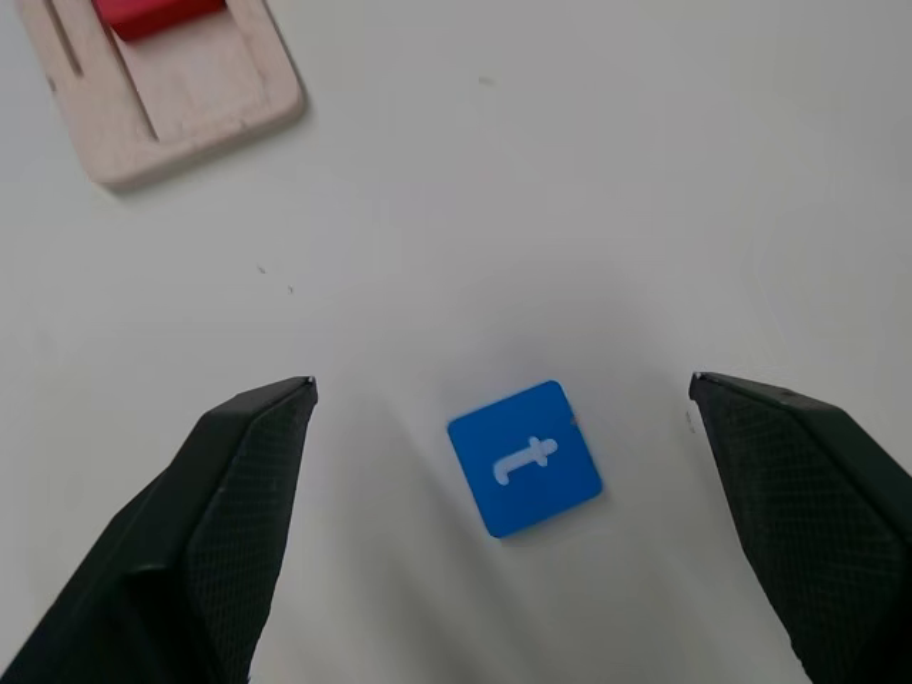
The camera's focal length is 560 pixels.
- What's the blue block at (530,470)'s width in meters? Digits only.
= 0.026
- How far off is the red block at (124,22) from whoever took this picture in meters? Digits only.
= 0.136
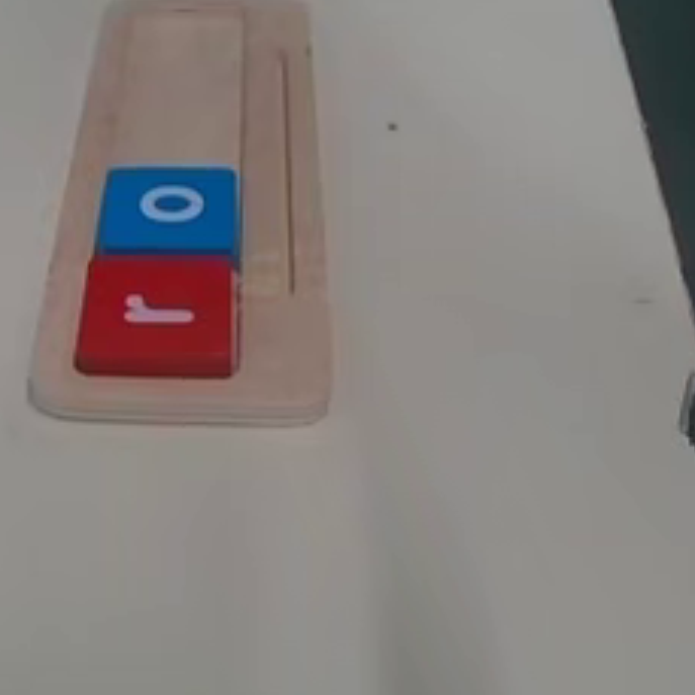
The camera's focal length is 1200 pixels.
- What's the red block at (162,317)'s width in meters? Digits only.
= 0.034
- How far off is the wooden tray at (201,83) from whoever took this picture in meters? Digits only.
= 0.353
